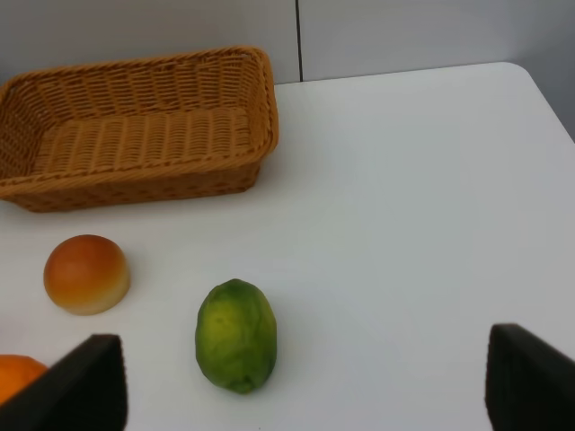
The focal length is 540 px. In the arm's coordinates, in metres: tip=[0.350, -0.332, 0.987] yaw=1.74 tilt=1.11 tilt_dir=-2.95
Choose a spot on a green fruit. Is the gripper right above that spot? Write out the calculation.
Green fruit: at (236, 336)
Where the gripper would land: below the picture
Offset right in the picture ~ -0.048 m
Offset up in the picture ~ 0.128 m
Picture right, in the arm's axes = (cos(yaw), sin(yaw)) = (cos(1.74), sin(1.74)) = (-0.168, 0.986)
Picture up, in the arm's axes = (-sin(yaw), cos(yaw)) = (-0.986, -0.168)
Move = offset right * picture right + offset up * picture up = -0.048 * (-0.168, 0.986) + 0.128 * (-0.986, -0.168) = (-0.118, -0.069) m
Goal = tip + move = (0.350, -0.332) + (-0.118, -0.069) = (0.232, -0.401) m
Distance to move = sqrt((-0.118)**2 + (-0.069)**2) = 0.137 m
Lined up (within 0.02 m)? 0.137 >= 0.02, so no
